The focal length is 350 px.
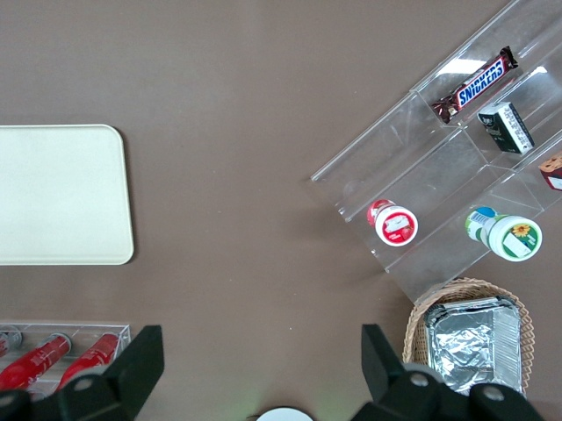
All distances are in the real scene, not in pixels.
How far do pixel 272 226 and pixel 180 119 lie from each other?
0.25 meters

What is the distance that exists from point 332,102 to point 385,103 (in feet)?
0.29

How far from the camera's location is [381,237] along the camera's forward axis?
0.43m

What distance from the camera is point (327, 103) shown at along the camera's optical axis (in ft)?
1.93

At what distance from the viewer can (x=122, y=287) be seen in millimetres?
675

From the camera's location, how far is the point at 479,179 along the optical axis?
0.61 m

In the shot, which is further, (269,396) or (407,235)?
(269,396)

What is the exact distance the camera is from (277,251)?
0.65m

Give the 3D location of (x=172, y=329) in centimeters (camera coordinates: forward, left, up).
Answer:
(68.8, 22.4, -24.0)

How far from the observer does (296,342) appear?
68.6cm

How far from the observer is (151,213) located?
64.0 centimetres

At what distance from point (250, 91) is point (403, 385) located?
0.56 metres

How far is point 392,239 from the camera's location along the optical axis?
16.98 inches

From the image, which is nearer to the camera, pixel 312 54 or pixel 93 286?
pixel 312 54

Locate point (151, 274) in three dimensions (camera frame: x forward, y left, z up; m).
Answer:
(0.665, 0.257, -0.126)

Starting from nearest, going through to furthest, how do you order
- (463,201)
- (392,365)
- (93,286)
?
(392,365)
(463,201)
(93,286)

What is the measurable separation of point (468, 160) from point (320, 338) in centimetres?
42.8

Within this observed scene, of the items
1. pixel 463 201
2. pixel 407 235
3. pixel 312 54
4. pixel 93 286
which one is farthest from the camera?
pixel 93 286

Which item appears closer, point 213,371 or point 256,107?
point 256,107

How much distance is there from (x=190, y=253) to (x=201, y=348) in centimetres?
20.0

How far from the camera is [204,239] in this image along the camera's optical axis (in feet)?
2.12

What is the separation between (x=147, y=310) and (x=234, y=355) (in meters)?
0.19

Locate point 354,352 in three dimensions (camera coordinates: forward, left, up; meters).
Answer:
(0.687, -0.133, -0.284)
